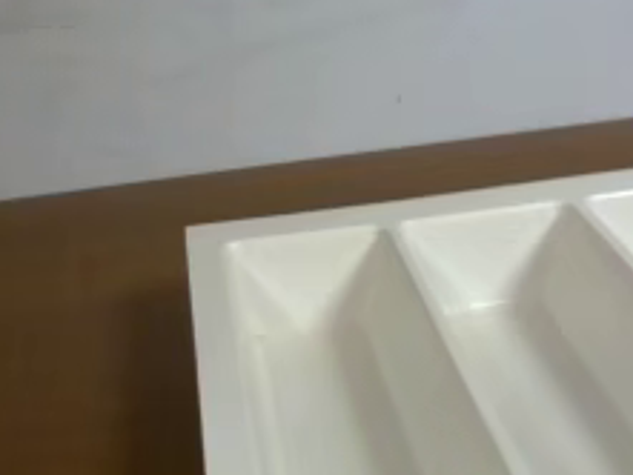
Prompt: At what distance from the camera does the surface at (336,407) appear? Give it in cm. Just the number.
Response: 40

Prompt: Would you say the surface at (170,339) is behind the surface at (161,453), depth-wise, from the camera's view?
Response: yes

Prompt: in the picture how much farther away the surface at (58,221) is than the surface at (531,347)
Give it in cm. Just the number.
Response: 14

Prompt: Find the depth of the surface at (554,107). Give it in cm. Just the number.
Response: 65

Prompt: If you stretched a string from the surface at (161,453) straight to the surface at (336,407), how long would it be? Give it in cm. Just the number.
Response: 8

Prompt: What is the distance between the camera and the surface at (184,161)? Give it in cm. Just the number.
Response: 63

